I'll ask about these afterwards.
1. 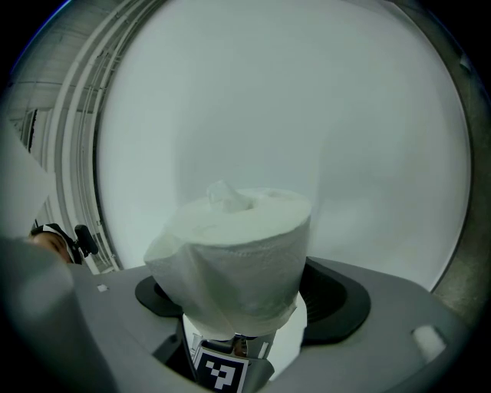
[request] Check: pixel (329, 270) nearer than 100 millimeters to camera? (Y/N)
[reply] Y.
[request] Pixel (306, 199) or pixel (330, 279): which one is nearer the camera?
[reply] Pixel (330, 279) is nearer the lens.
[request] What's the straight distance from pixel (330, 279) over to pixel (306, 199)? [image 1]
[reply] roughly 134 millimeters
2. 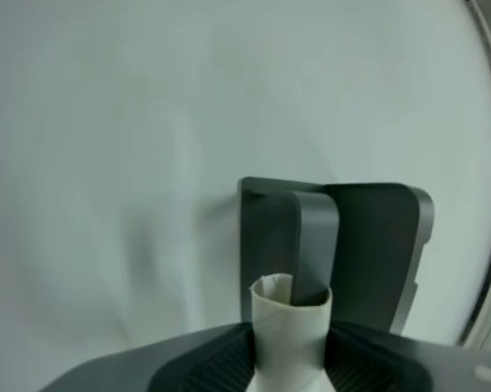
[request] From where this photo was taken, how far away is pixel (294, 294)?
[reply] Its depth is about 70 millimeters.
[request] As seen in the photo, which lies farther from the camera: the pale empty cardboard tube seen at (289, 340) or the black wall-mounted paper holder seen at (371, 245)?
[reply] Farther: the black wall-mounted paper holder
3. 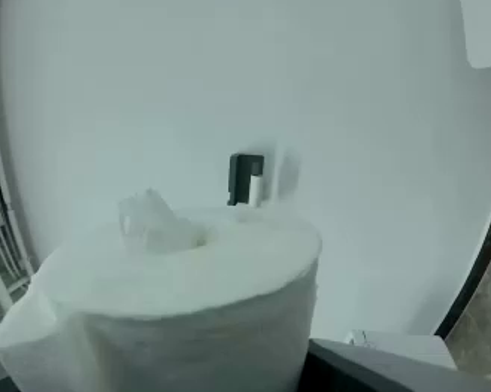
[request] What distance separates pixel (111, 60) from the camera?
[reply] It's 701 millimeters away.
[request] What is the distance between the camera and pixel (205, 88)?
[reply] Its depth is about 708 millimeters.
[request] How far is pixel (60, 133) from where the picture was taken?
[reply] The depth is 812 millimeters.
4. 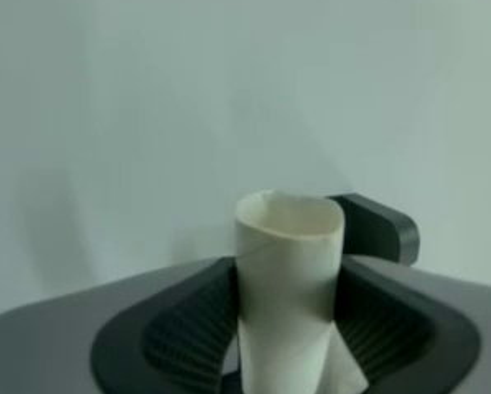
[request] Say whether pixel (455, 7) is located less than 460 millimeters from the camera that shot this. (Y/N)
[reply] Y.
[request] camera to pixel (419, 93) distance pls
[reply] Close to 218 millimeters.
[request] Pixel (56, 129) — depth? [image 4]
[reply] Roughly 191 millimeters from the viewpoint.
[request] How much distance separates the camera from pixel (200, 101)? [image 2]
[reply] Its depth is about 128 millimeters.
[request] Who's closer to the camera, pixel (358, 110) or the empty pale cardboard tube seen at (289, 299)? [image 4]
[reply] The empty pale cardboard tube seen at (289, 299), I think.
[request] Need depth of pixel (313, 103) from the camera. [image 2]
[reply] The depth is 140 millimeters.
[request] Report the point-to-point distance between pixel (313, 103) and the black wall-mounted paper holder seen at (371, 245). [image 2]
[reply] Estimated: 122 millimeters.
